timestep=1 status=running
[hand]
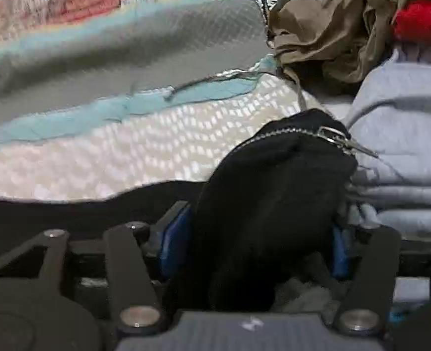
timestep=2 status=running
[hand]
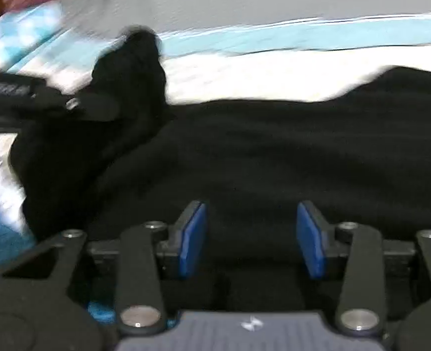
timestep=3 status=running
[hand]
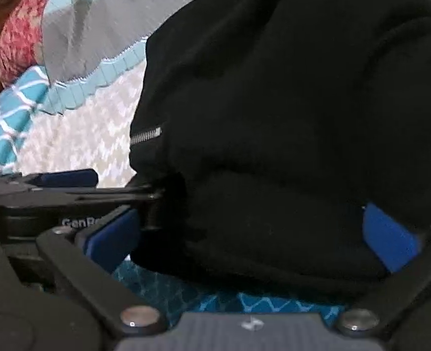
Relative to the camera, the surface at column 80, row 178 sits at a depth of 0.288 meters.
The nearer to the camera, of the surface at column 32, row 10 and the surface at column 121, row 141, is the surface at column 121, row 141.
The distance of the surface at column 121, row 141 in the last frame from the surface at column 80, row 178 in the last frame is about 0.154 meters.
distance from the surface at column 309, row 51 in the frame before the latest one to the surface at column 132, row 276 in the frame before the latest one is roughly 0.428 meters
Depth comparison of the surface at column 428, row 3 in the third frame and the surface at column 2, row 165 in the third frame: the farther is the surface at column 2, row 165 in the third frame.
